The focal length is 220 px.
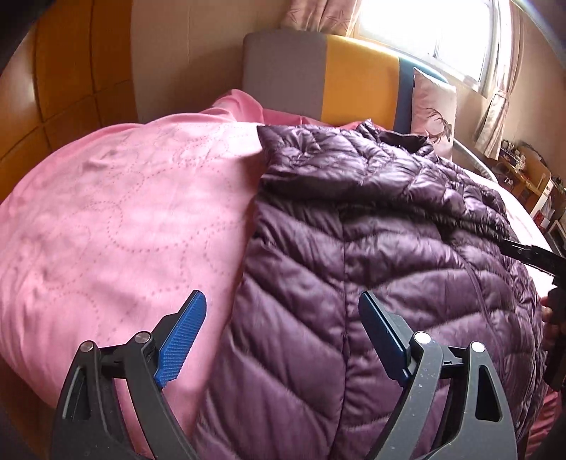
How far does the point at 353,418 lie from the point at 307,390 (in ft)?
0.12

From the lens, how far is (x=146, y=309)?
138mm

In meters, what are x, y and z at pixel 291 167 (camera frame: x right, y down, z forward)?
(0.009, -0.075, 0.231)

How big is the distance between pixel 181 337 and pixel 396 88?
1198 millimetres

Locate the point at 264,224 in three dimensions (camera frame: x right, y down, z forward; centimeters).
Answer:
(-1.6, -1.1, 18.2)

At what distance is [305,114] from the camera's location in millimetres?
878

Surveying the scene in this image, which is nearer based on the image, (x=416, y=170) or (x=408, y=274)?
(x=408, y=274)

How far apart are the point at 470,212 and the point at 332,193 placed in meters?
0.21

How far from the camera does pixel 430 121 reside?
29.84 inches

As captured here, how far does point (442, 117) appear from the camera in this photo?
73.6cm

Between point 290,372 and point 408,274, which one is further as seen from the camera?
point 408,274

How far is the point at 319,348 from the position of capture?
117 mm

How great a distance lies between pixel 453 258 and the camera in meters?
0.17

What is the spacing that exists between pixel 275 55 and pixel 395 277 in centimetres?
102.3

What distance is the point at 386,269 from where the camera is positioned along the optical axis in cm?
15.8

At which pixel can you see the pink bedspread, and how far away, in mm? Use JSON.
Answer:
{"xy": [106, 219], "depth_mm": 208}

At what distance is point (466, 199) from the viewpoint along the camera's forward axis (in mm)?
234

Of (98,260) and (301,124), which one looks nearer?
(98,260)
